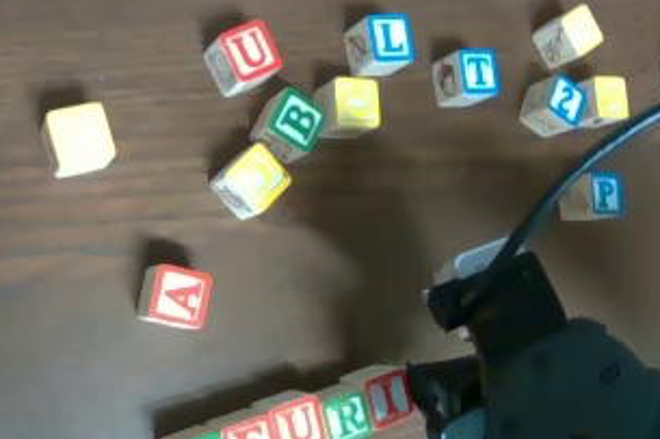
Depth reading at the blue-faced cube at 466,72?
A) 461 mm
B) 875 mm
A) 461 mm
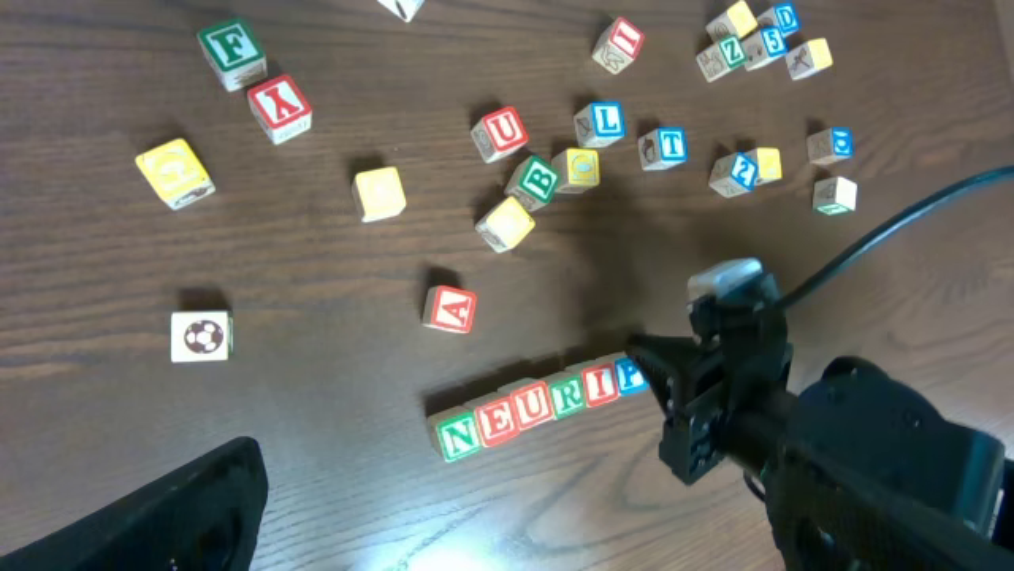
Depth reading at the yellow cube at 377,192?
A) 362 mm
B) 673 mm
A) 362 mm
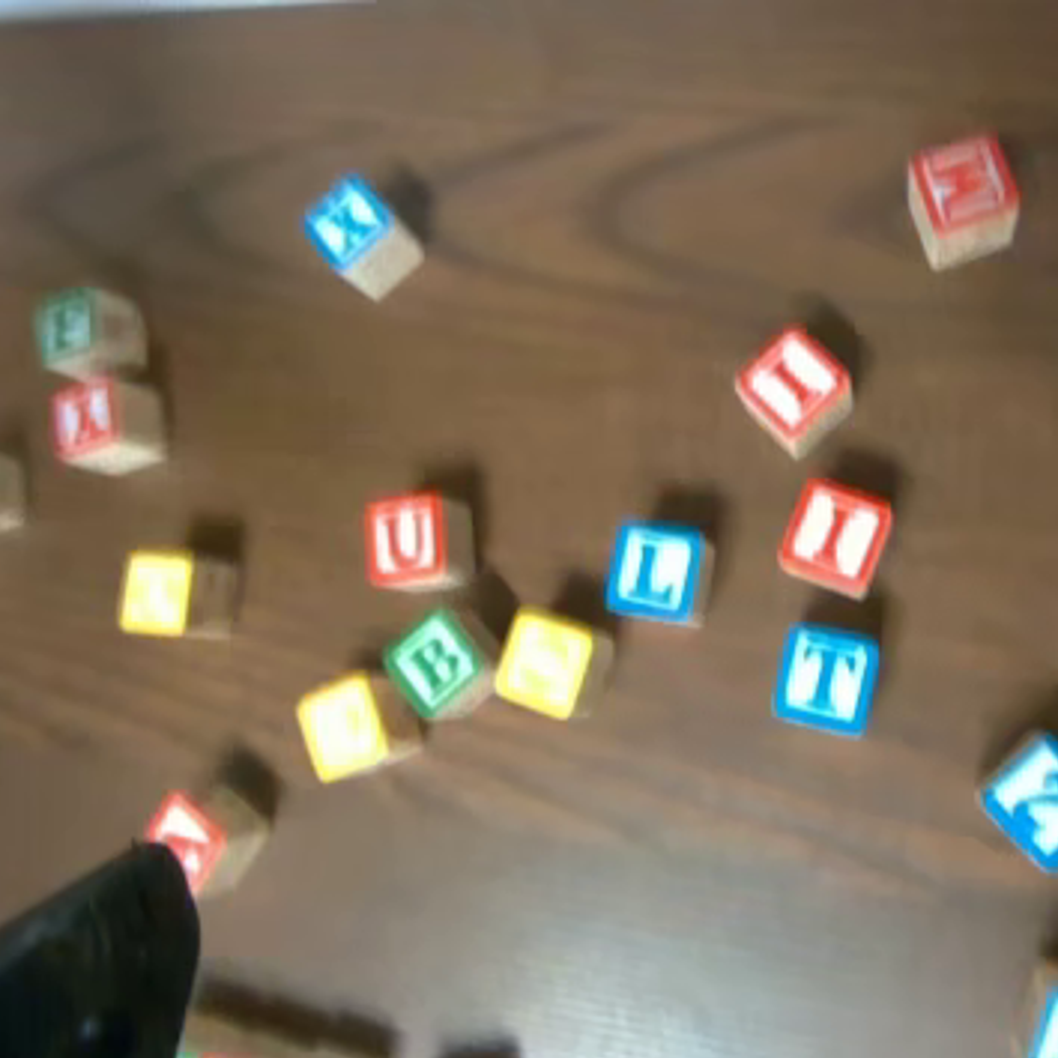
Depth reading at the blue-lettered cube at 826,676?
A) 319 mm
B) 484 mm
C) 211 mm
A) 319 mm
